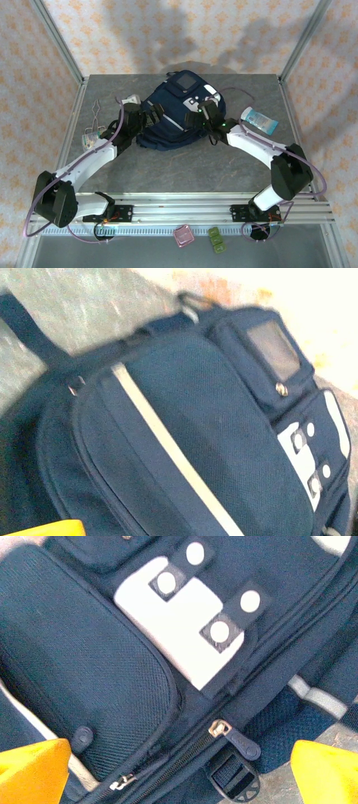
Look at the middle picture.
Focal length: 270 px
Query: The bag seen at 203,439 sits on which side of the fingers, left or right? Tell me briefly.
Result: Hmm, left.
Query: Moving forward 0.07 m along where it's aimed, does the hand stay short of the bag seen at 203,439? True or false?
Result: true
